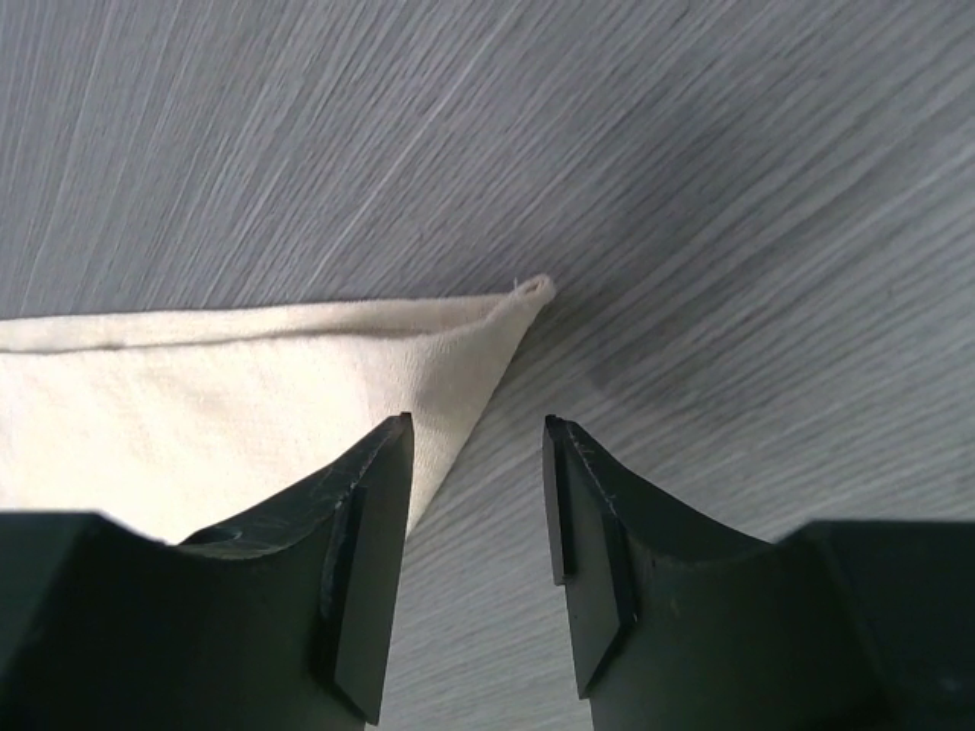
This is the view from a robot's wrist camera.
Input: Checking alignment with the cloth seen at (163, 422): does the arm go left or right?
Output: Left for the cloth seen at (163, 422).
